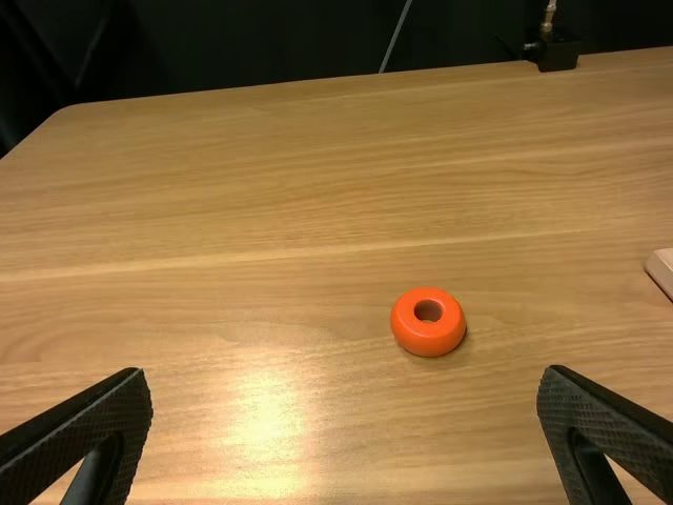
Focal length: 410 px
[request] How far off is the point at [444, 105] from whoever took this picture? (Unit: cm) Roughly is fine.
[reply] Approx. 48 cm
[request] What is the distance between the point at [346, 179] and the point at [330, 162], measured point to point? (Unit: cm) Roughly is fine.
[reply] Approx. 4 cm
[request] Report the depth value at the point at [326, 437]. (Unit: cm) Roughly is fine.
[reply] Approx. 21 cm
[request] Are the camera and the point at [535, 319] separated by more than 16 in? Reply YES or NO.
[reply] NO
